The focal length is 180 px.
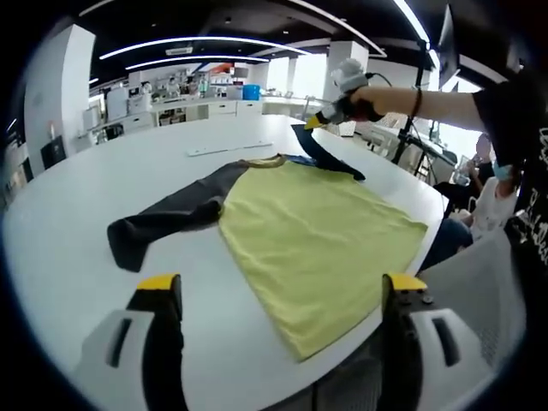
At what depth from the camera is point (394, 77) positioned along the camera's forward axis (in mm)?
3234

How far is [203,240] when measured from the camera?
248mm

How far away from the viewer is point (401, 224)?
0.326m

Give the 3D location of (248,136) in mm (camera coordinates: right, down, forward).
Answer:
(-129, -267, 683)

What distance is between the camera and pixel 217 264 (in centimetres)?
21.9

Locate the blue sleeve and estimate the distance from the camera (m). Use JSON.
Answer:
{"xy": [324, 154], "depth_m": 0.452}

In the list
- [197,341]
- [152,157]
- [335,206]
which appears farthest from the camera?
[152,157]

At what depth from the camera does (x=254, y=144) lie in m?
0.608

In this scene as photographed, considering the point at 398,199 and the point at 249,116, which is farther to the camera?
the point at 249,116

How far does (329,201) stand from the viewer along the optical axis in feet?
1.191

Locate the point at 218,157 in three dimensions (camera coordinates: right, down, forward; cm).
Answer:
(-17.8, -13.0, 48.9)

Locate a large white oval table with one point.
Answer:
(77, 180)

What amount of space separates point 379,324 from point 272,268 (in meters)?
0.160

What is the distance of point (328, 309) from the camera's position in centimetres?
18.2

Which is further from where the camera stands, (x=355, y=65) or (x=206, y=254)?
(x=355, y=65)

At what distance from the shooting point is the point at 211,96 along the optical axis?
4.363 meters

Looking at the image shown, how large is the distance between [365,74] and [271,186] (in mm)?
322

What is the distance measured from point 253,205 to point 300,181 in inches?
5.73

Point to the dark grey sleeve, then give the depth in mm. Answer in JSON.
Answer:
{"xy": [166, 218], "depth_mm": 248}

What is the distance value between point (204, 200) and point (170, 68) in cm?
698.4
